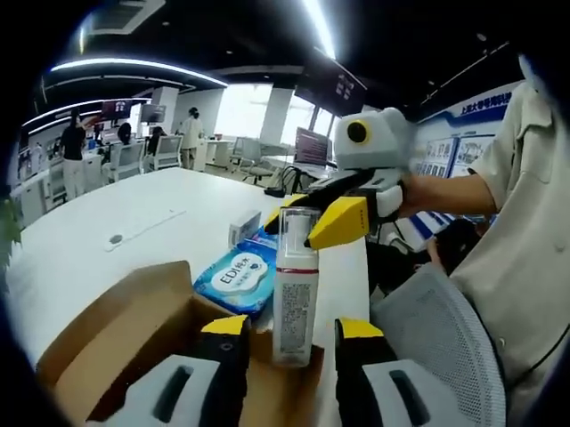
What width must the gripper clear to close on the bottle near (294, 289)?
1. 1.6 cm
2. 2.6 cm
2.

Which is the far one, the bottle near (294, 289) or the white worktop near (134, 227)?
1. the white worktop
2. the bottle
1.

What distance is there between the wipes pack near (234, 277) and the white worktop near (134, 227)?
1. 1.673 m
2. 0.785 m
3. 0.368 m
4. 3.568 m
3.

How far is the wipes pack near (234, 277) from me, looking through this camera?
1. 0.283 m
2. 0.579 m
1.

